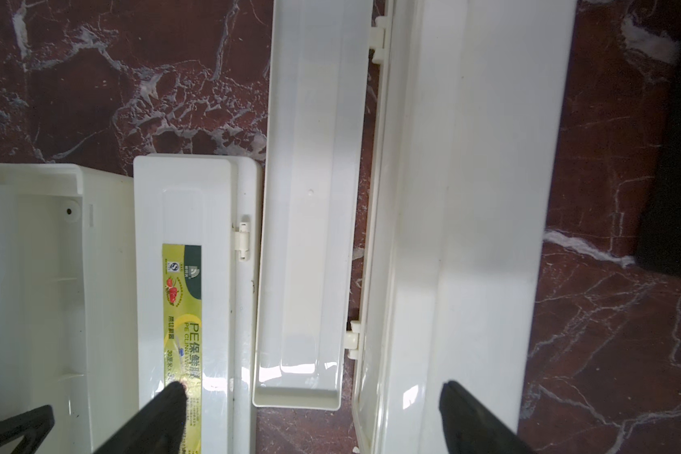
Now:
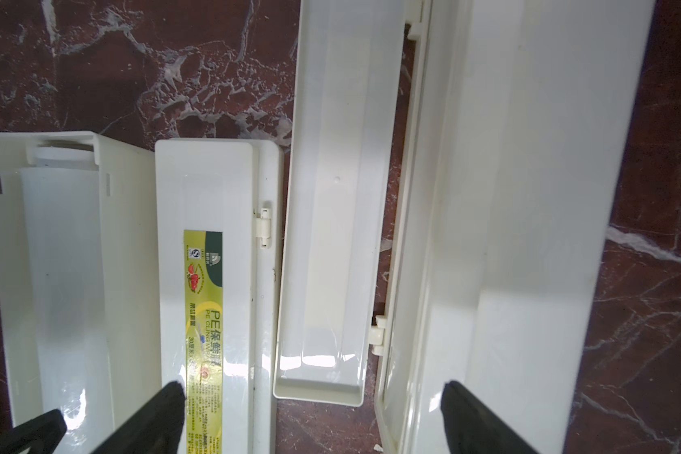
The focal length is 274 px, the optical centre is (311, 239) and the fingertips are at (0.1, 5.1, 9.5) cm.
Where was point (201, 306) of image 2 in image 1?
[180, 319]
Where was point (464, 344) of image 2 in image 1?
[426, 341]
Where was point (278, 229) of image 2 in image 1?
[256, 241]
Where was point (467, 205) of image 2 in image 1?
[423, 216]
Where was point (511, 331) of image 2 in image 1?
[465, 330]
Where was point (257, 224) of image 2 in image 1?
[235, 237]
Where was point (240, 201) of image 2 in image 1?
[219, 215]
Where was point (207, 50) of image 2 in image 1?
[182, 69]
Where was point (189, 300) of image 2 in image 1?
[168, 313]
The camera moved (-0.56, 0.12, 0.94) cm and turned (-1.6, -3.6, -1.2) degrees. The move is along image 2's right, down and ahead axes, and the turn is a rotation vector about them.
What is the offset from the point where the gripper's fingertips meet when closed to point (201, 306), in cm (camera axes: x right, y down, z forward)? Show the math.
In image 1: (180, 319)
Lens distortion: small
Corrected for the turn = (180, 319) rotated by (1.6, 3.6, 1.2) degrees = (200, 306)
Disparity in x = 200 - 201 = -1 px, too small to triangulate
Estimated depth ≈ 21.1 cm
Right of the camera ≈ -8.4 cm
Down from the camera ≈ 4.8 cm
From the fingertips = (right, down, depth) - fingertips = (-8.4, 4.8, 21.1) - (0.1, 5.1, 9.5) = (-8.5, -0.3, 11.6) cm
Between the fingers? no
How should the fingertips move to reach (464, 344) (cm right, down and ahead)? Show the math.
In image 1: (426, 341)
Lens distortion: small
Corrected for the turn = (426, 341) rotated by (1.6, 3.6, 1.2) degrees = (443, 338)
Disparity in x = 443 - 464 = -21 px
Pixels from centre = 443 - 311 = 132 px
Depth = (focal length * move right - pixels from centre * move ahead) / disparity = (274 * (-0.56) - 132 * 0.94) / (-21) = (-153.44 - 124.08) / (-21) = -277.52 / (-21) = 13.2 cm
Right of the camera ≈ 7.4 cm
Down from the camera ≈ 4.7 cm
From the fingertips = (right, down, depth) - fingertips = (7.4, 4.7, 13.2) - (0.1, 5.1, 9.5) = (7.3, -0.4, 3.7) cm
Between the fingers? no
